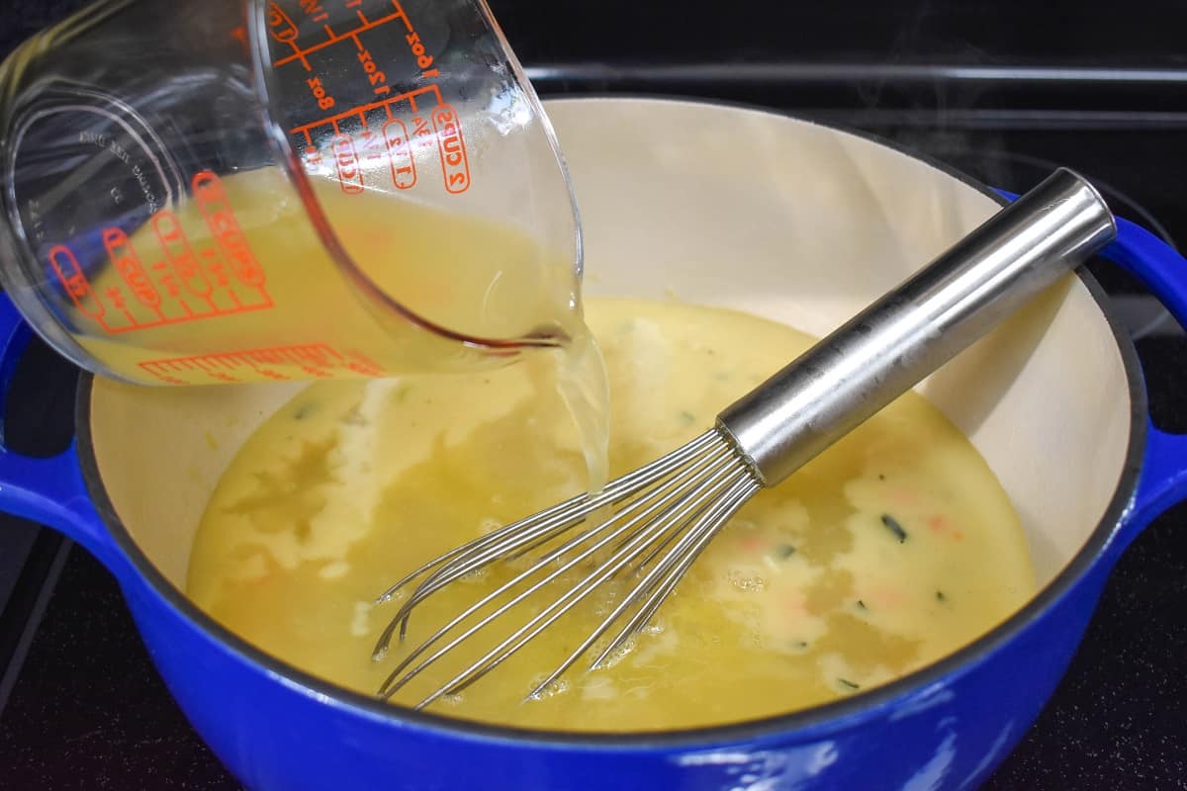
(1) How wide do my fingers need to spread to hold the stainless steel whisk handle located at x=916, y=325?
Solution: 24 millimetres.
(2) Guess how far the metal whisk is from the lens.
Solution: 477 millimetres.
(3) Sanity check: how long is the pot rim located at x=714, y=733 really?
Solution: 208 millimetres.
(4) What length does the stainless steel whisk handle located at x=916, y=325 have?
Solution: 121 millimetres.
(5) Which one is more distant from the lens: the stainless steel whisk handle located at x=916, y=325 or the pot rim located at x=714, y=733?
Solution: The stainless steel whisk handle.
